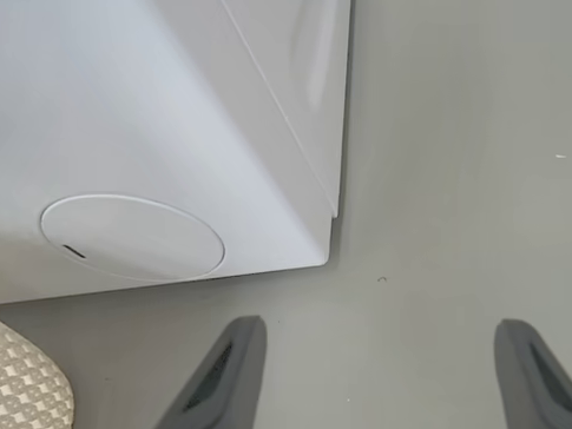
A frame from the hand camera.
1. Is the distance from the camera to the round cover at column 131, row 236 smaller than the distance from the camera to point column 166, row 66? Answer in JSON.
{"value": false}
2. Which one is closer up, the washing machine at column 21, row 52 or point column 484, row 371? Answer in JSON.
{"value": "washing machine at column 21, row 52"}
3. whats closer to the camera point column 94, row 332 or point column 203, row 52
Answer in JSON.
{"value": "point column 203, row 52"}
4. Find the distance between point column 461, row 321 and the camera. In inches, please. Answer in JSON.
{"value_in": 12.9}
